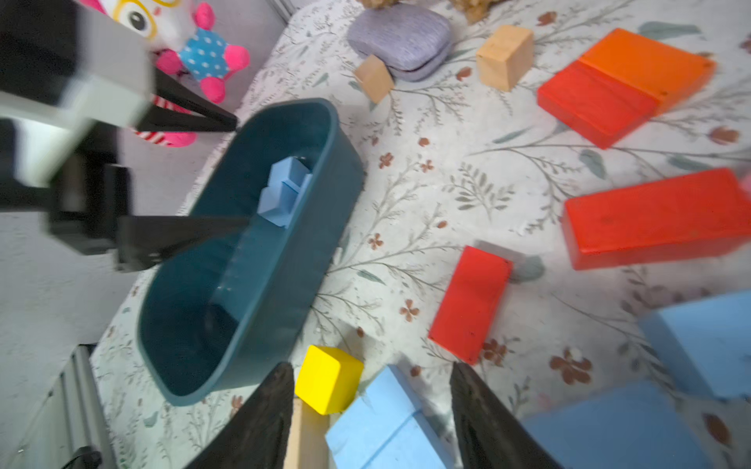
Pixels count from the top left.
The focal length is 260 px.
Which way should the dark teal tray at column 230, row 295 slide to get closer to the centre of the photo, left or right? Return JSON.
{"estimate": "right"}

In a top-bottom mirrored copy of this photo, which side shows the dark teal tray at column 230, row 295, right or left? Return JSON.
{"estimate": "left"}

